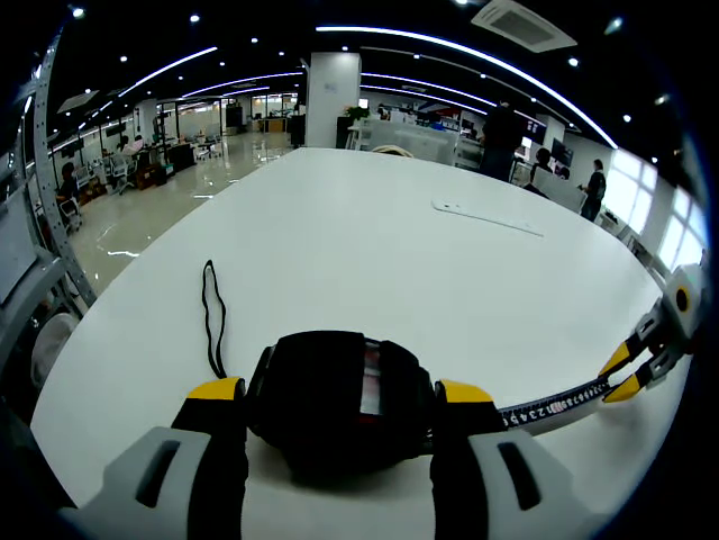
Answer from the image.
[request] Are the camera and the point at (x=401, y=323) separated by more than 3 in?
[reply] yep
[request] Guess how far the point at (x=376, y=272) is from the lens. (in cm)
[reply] 25.4
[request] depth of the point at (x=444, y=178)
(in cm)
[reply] 67.9
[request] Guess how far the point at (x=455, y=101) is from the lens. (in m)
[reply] 4.462
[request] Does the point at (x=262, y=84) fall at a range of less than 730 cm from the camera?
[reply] yep
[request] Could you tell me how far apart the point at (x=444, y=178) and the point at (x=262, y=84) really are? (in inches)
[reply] 254.5
